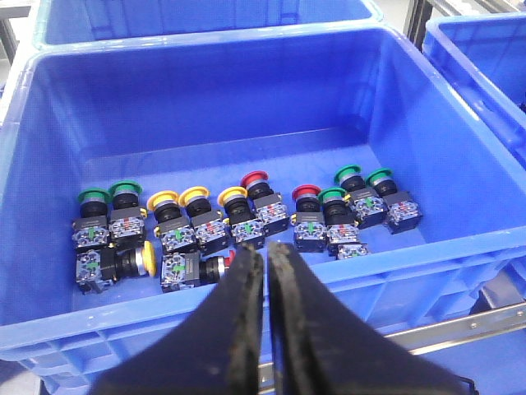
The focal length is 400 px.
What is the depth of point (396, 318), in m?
0.387
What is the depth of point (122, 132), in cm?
52.1
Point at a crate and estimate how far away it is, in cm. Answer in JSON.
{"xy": [66, 20], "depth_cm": 56.7}
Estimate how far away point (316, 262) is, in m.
0.458
